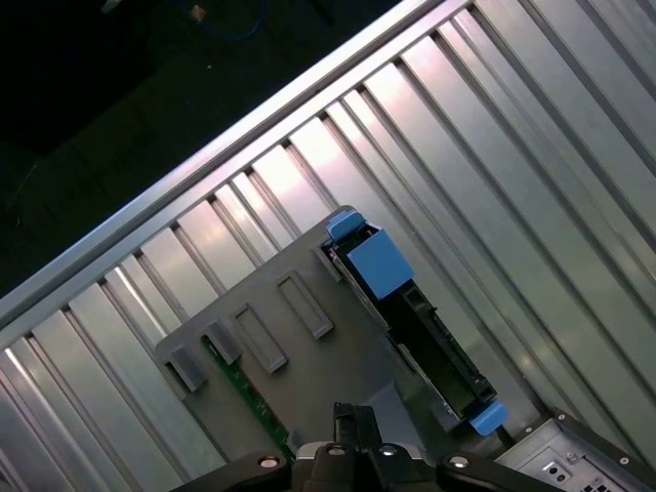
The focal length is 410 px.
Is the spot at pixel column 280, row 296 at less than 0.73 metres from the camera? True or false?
true
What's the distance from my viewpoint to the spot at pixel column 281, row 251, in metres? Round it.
Roughly 0.34 metres from the viewpoint.
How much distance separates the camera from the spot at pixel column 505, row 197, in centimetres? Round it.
That's 34 centimetres.
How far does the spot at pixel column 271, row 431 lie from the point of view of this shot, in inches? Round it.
Roughly 12 inches from the viewpoint.
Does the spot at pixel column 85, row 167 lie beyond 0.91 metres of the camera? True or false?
true
